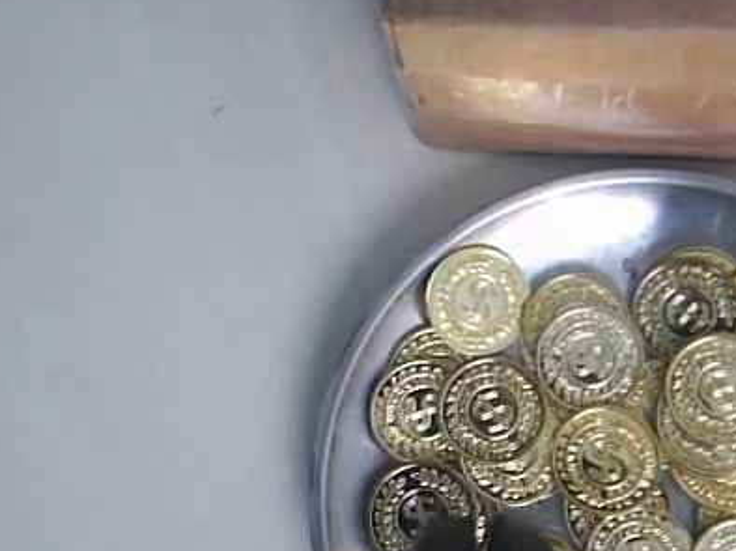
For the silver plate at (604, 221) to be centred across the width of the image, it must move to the left.
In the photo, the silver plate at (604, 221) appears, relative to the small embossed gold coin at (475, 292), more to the right.
